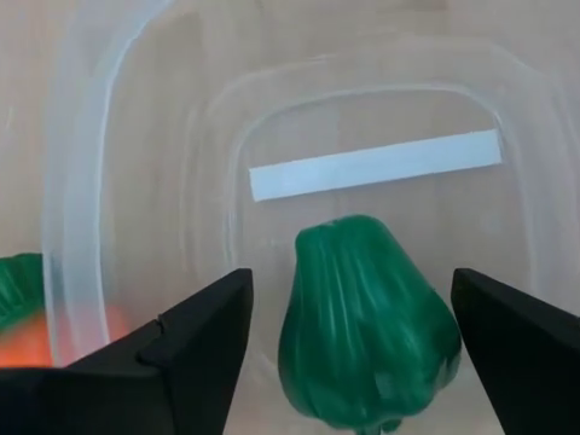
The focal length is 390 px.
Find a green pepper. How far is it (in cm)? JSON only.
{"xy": [366, 320], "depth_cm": 9.2}
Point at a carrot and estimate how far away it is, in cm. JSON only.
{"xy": [4, 320], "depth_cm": 11.5}
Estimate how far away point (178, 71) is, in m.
0.150
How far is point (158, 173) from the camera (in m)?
0.147
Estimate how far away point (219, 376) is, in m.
0.082
